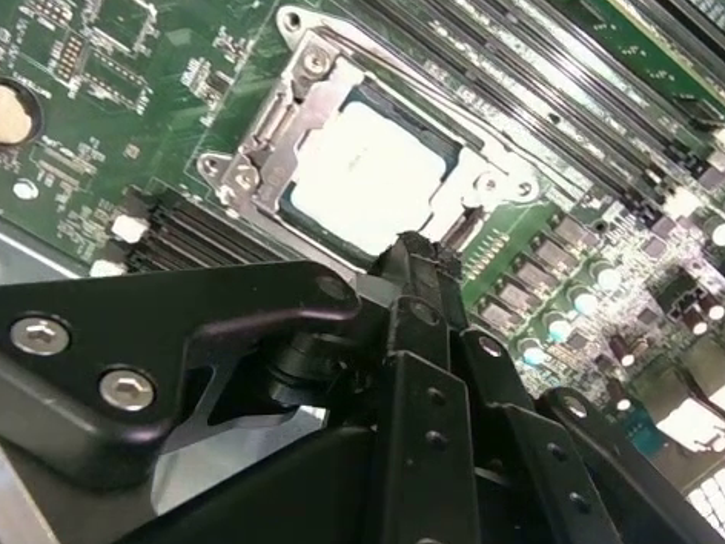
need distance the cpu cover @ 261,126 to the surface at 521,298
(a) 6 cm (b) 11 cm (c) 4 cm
(b)
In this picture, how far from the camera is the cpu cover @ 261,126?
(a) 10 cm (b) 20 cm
(b)
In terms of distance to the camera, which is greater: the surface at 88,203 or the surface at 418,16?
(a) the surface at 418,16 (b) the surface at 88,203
(b)
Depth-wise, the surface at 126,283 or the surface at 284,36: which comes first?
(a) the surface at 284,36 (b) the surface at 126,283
(b)
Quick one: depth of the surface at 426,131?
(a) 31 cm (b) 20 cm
(b)
